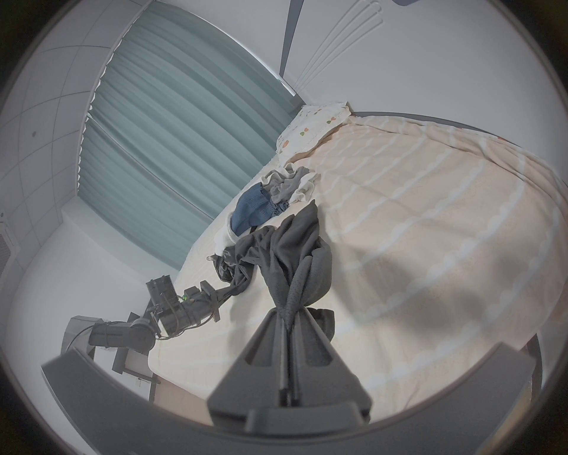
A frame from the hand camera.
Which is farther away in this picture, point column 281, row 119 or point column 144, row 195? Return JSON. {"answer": "point column 144, row 195"}
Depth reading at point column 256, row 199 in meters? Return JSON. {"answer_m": 0.49}
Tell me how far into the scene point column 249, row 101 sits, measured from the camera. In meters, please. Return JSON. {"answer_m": 1.20}
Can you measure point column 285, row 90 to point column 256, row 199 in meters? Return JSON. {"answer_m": 1.40}
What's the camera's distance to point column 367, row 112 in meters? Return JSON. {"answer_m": 0.42}
